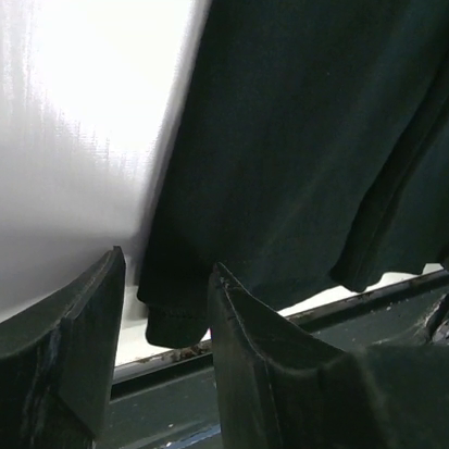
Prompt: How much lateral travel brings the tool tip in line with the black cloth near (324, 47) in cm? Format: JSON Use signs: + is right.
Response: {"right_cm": 5.9}

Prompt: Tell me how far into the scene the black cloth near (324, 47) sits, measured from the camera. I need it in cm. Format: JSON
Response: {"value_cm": 14.4}

